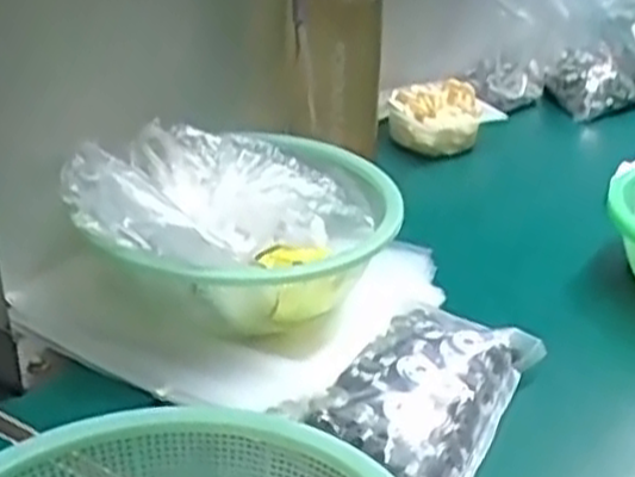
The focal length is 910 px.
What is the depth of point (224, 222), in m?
0.500
